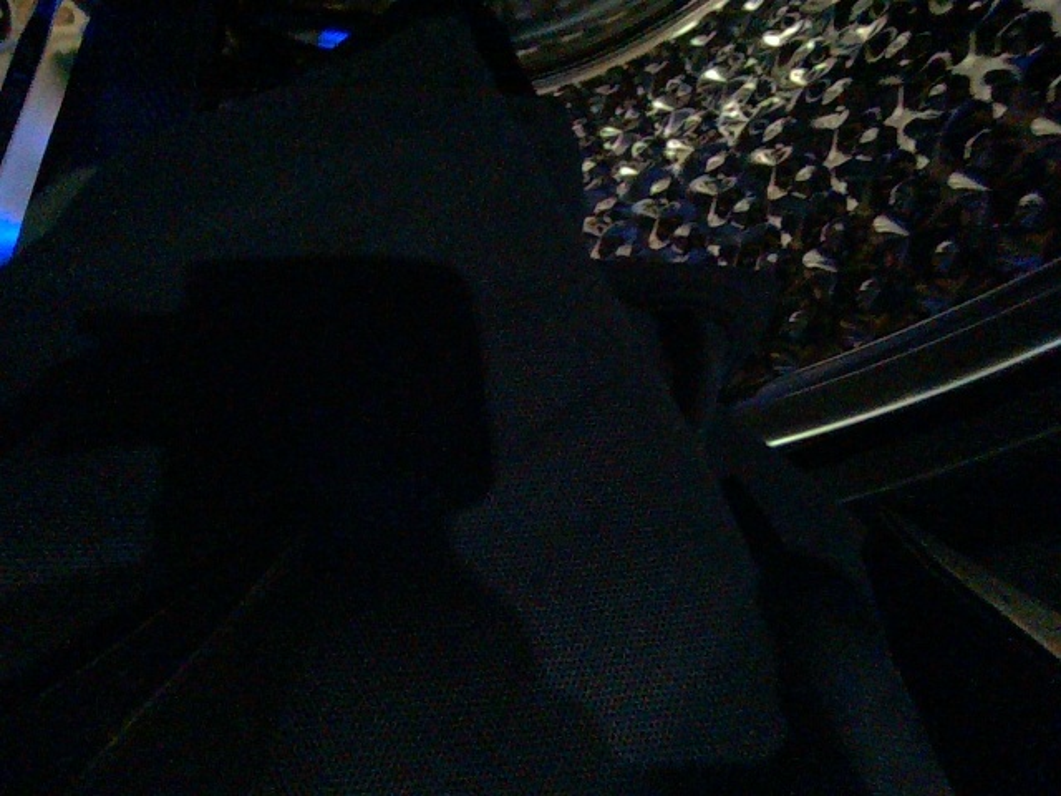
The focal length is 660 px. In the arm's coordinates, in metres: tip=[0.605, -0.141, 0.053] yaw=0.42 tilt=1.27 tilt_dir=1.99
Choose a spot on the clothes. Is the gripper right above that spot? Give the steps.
Clothes: pixel (547, 499)
Spot straight below the gripper: (597, 527)
Gap right in the picture ~ -0.008 m
Gap up in the picture ~ 0.001 m
Picture right, in the arm's axes = (cos(yaw), sin(yaw)) = (cos(0.42), sin(0.42)) = (0.913, 0.408)
Picture up, in the arm's axes = (-sin(yaw), cos(yaw)) = (-0.408, 0.913)
Move = gap right * picture right + gap up * picture up = -0.008 * (0.913, 0.408) + 0.001 * (-0.408, 0.913) = (-0.008, -0.002) m
New position = tip + move = (0.605, -0.141) + (-0.008, -0.002) = (0.597, -0.143) m
Length of the move = sqrt((-0.008)**2 + (-0.002)**2) = 0.008 m
Lined up (within 0.02 m)? 0.008 < 0.02, so yes
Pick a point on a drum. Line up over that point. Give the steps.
Drum: pixel (829, 150)
Spot straight below the gripper: (597, 527)
Gap right in the picture ~ 0.137 m
Gap up in the picture ~ 0.258 m
Picture right, in the arm's axes = (cos(yaw), sin(yaw)) = (cos(0.42), sin(0.42)) = (0.913, 0.408)
Picture up, in the arm's axes = (-sin(yaw), cos(yaw)) = (-0.408, 0.913)
Move = gap right * picture right + gap up * picture up = 0.137 * (0.913, 0.408) + 0.258 * (-0.408, 0.913) = (0.020, 0.291) m
New position = tip + move = (0.605, -0.141) + (0.020, 0.291) = (0.625, 0.150) m
Length of the move = sqrt(0.020**2 + 0.291**2) = 0.292 m
Lined up before the move (within 0.02 m)? 0.292 >= 0.02, so no
